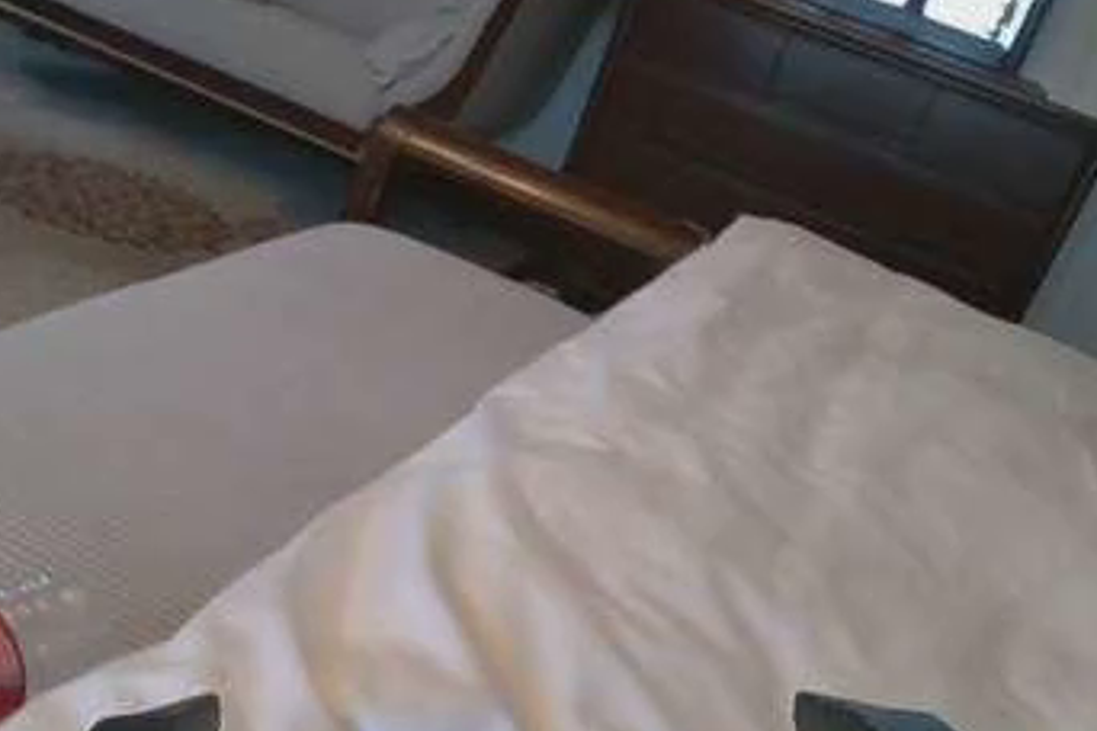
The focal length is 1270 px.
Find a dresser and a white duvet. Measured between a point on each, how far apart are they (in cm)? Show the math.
Dresser: at (745, 100), depth ≈ 288.1 cm
White duvet: at (797, 476), depth ≈ 82.4 cm
Gap in the image plane ≈ 90.3 cm
Depth gap = 288.1 − 82.4 = 205.7 cm
Distance = √(gap in the image plane² + depth gap²) = √(90.3² + 205.7²) = 224.6 cm
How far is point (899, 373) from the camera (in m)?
1.136
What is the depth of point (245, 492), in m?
0.937
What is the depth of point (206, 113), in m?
3.617
